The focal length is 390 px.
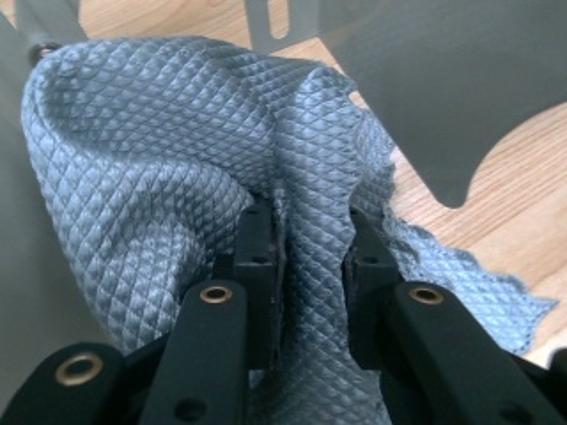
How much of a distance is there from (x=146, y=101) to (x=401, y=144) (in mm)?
89

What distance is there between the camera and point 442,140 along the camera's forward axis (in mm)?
136

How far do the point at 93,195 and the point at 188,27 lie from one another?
122 millimetres

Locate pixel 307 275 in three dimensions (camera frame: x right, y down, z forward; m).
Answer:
(0.005, 0.013, 0.083)

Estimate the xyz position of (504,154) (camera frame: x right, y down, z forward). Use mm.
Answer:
(74, -19, 133)

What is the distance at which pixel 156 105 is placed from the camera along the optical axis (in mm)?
86

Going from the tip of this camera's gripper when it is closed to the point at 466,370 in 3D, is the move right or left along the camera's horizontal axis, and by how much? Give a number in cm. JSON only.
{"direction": "right", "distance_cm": 2.2}

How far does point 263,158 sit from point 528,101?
105mm

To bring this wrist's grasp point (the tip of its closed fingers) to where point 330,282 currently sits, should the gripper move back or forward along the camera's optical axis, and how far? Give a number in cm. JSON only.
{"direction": "back", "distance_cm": 3.2}

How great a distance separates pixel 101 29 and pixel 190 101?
0.392ft

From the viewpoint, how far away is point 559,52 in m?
0.149

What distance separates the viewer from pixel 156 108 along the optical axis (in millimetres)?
86

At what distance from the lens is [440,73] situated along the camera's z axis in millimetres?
148

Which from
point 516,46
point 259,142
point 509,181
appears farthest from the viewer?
point 516,46

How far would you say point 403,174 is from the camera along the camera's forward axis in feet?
0.433

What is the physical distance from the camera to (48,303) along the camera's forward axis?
0.380ft

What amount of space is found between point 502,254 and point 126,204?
0.108m

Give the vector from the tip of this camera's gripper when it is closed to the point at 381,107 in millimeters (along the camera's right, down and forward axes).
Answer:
(33, -46, 30)

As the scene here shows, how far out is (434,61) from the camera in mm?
151

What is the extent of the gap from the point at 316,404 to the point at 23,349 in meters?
0.095

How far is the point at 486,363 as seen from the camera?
55 mm

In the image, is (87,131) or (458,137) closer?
(87,131)

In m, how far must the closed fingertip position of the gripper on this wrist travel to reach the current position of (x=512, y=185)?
0.075

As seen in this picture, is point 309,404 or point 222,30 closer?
point 309,404

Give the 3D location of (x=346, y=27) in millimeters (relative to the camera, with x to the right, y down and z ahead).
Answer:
(26, -76, 159)

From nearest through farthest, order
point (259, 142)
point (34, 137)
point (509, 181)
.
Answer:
1. point (34, 137)
2. point (259, 142)
3. point (509, 181)

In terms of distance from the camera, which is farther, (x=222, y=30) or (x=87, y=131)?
(x=222, y=30)
